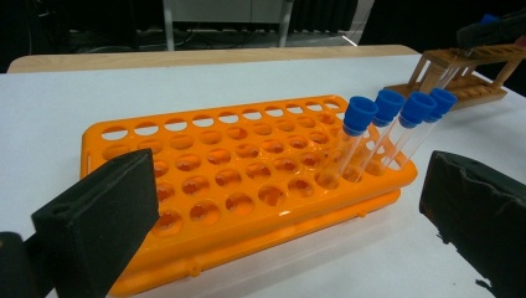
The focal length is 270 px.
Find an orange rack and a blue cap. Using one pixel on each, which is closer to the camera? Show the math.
Orange rack: pixel (240, 154), depth ~ 21.0 cm
Blue cap: pixel (362, 108), depth ~ 15.4 cm
Comparison: 15.4 < 21.0
Closer to the camera: blue cap
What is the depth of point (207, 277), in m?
0.182
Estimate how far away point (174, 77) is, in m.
0.369
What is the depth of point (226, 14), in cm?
166.1
